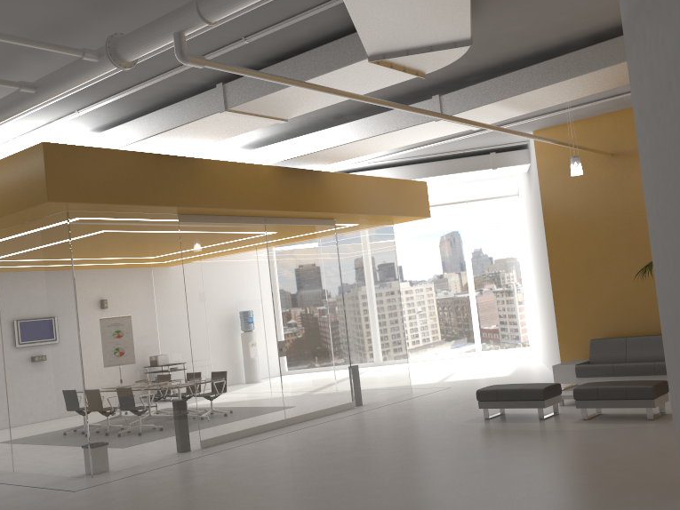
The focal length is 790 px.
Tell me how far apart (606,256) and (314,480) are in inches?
294

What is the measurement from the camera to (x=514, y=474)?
286 inches

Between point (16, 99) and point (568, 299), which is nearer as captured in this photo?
point (16, 99)

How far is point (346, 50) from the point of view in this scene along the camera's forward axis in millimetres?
7897

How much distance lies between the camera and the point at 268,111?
30.5 feet

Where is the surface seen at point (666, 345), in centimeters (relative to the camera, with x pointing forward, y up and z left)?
(583, -67, -243)

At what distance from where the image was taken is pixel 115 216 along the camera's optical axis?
33.7 ft

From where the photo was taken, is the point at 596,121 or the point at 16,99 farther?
the point at 596,121

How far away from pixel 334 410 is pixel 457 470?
218 inches

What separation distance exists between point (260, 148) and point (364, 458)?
17.8ft

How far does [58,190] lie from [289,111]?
9.29 feet

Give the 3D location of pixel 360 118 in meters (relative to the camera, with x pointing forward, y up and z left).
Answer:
(11.78, 2.03, -0.31)

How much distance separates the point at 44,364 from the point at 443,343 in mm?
13819

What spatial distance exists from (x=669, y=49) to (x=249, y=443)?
785 cm

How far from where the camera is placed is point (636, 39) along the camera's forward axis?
5691 mm

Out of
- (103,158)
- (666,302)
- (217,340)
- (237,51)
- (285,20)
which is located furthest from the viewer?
(217,340)

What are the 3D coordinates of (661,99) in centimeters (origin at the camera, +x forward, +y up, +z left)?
(520, 102, -212)

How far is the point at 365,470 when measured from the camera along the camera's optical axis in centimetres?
821

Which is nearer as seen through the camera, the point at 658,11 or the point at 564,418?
the point at 658,11

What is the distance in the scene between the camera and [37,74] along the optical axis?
8336 mm

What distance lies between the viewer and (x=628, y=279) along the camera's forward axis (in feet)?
42.8

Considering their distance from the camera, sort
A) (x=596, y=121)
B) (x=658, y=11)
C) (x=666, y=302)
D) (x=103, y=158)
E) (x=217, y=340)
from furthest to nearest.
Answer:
(x=596, y=121), (x=217, y=340), (x=103, y=158), (x=666, y=302), (x=658, y=11)

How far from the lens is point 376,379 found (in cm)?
1405
